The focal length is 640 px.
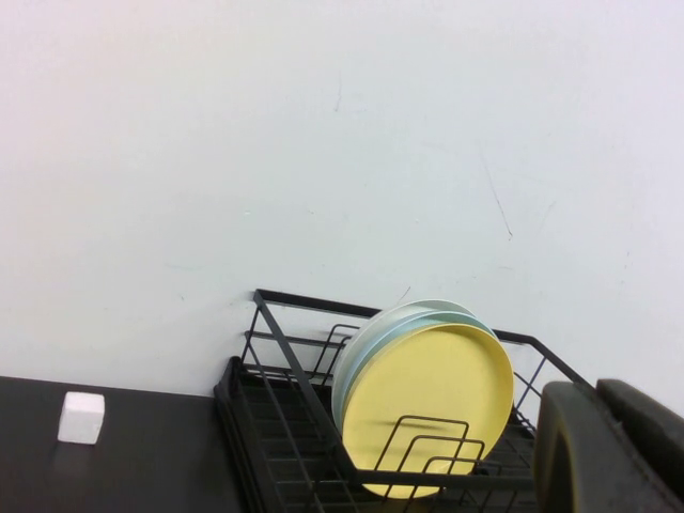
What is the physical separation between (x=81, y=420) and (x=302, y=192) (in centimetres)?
30.7

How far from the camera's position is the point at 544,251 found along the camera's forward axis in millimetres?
822

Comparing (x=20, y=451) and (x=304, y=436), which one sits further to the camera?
(x=304, y=436)

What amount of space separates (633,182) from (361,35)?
0.413 meters

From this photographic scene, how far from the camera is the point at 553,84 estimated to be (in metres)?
0.731

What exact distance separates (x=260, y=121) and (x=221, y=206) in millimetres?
96

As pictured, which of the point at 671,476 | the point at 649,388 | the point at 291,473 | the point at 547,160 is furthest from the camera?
the point at 649,388

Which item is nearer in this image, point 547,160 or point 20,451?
point 20,451

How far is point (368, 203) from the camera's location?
0.716m

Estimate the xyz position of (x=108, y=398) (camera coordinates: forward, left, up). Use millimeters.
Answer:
(659, 232, -135)

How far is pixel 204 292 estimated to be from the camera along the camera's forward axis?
2.278ft

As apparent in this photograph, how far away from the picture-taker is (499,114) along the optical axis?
0.724m

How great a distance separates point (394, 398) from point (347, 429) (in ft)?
0.187

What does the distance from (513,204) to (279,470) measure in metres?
0.411

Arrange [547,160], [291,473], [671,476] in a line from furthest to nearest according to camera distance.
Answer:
[547,160] > [291,473] > [671,476]

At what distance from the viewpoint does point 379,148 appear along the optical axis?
69.3 centimetres

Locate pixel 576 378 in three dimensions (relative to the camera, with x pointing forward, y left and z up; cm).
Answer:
(84.9, -31.2, -14.9)

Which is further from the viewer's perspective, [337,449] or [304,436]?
[304,436]

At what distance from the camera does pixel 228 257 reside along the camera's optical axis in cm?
68.8

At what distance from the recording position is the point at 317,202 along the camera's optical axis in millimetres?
695

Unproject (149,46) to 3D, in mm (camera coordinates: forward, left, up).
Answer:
(580, 168, 195)

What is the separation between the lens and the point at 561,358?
898mm

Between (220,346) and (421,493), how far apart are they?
266 millimetres
